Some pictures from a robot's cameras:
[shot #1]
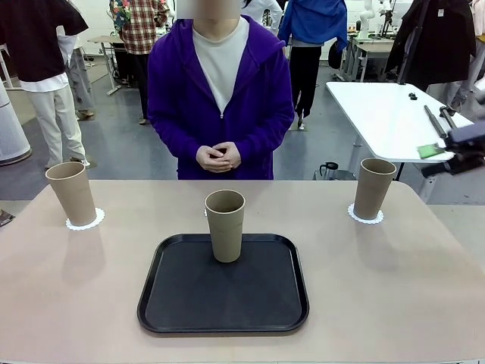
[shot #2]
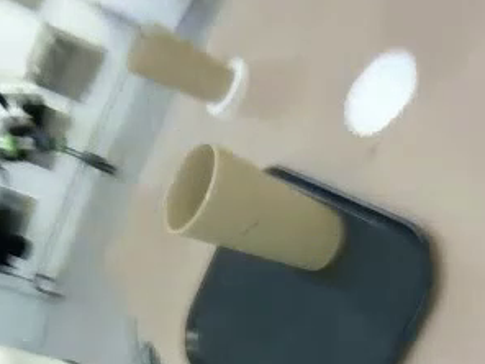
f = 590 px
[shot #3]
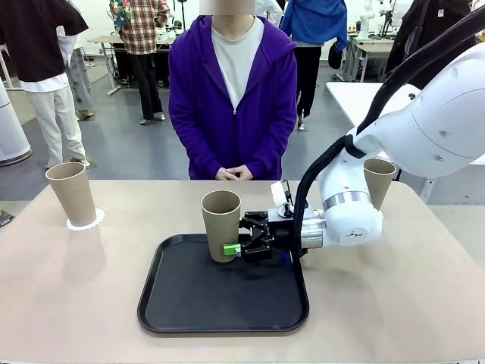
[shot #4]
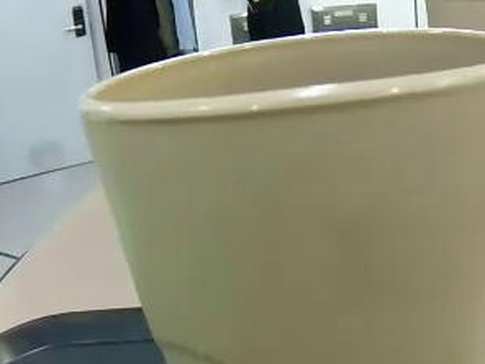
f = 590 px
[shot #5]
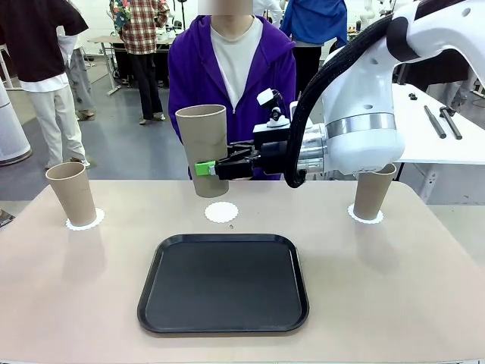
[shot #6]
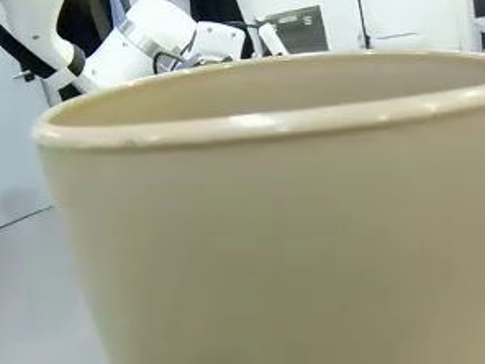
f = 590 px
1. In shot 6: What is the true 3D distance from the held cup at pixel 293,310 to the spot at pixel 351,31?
390 cm.
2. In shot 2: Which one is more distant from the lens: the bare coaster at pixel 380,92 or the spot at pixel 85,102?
The spot at pixel 85,102.
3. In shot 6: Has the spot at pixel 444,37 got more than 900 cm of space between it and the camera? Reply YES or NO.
NO.
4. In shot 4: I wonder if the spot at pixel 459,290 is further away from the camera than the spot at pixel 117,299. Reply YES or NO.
NO.
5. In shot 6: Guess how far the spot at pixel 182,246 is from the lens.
7 cm.
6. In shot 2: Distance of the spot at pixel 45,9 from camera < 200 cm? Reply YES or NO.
NO.
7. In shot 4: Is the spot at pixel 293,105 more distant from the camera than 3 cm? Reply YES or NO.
YES.
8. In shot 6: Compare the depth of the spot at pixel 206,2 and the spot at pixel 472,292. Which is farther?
The spot at pixel 206,2.
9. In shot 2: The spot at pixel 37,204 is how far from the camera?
408 cm.
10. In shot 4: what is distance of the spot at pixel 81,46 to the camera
386 cm.
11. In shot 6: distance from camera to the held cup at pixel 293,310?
7 cm.
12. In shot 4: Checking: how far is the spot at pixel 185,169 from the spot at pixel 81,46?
404 cm.
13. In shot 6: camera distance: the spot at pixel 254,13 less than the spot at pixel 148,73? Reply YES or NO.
NO.
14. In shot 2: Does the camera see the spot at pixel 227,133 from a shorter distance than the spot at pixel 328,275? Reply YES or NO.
NO.
